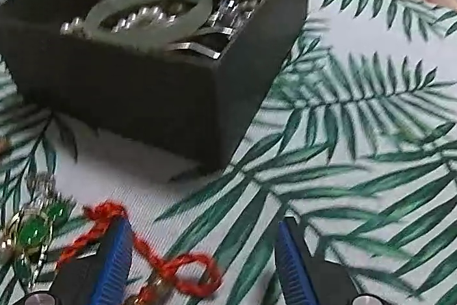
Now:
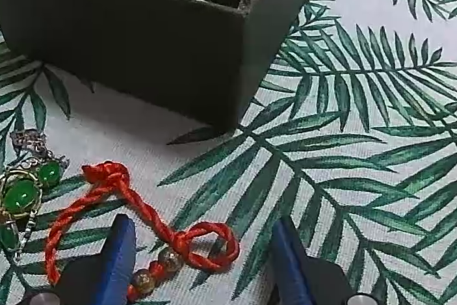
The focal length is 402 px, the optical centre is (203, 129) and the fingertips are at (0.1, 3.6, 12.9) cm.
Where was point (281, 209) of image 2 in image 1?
[265, 241]
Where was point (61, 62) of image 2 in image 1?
[68, 109]
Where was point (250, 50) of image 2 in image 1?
[233, 93]
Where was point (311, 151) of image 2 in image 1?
[297, 184]
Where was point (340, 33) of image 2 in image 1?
[332, 64]
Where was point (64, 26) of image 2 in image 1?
[68, 79]
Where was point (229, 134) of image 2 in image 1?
[220, 171]
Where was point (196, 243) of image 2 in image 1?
[186, 272]
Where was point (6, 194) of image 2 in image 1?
[20, 231]
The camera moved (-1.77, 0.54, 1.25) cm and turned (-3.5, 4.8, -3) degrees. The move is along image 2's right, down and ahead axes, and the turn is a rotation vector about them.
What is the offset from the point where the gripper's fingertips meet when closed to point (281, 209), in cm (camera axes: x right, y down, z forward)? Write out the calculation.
Match in image 1: (265, 241)
Lens distortion: small
With the camera's turn undone = (265, 241) rotated by (3.5, -4.8, 3) degrees = (225, 216)
Disparity in x = 225 - 281 = -56 px
Pixels from centre = 225 - 203 = 22 px
Depth = (focal length · move right - pixels from centre · move ahead) / disparity = (402 · (-1.77) - 22 · 1.25) / (-56) = (-711.54 - 27.5) / (-56) = -739.04 / (-56) = 13.2 cm
Right of the camera = (x - centre x) · depth / focal length = (281 - 203) · 13.2 / 402 = 2.6 cm
Down from the camera = (y - centre y) · depth / focal length = (209 - 129) · 13.2 / 402 = 2.6 cm
Offset = (right, down, depth) - fingertips = (2.6, 2.6, 13.2) - (0.1, 3.6, 12.9) = (2.5, -1.0, 0.3) cm
Between the fingers? maybe
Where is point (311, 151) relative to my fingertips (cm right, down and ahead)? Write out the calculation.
Match in image 1: (297, 184)
Lens distortion: small
With the camera's turn undone = (297, 184) rotated by (3.5, -4.8, 3) degrees = (259, 162)
Disparity in x = 259 - 311 = -52 px
Pixels from centre = 259 - 203 = 56 px
Depth = (focal length · move right - pixels from centre · move ahead) / disparity = (402 · (-1.77) - 56 · 1.25) / (-52) = (-711.54 - 70) / (-52) = -781.54 / (-52) = 15.0 cm
Right of the camera = (x - centre x) · depth / focal length = (311 - 203) · 15.0 / 402 = 4.0 cm
Down from the camera = (y - centre y) · depth / focal length = (151 - 129) · 15.0 / 402 = 0.8 cm
Offset = (right, down, depth) - fingertips = (4.0, 0.8, 15.0) - (0.1, 3.6, 12.9) = (3.9, -2.8, 2.1) cm
Between the fingers? no
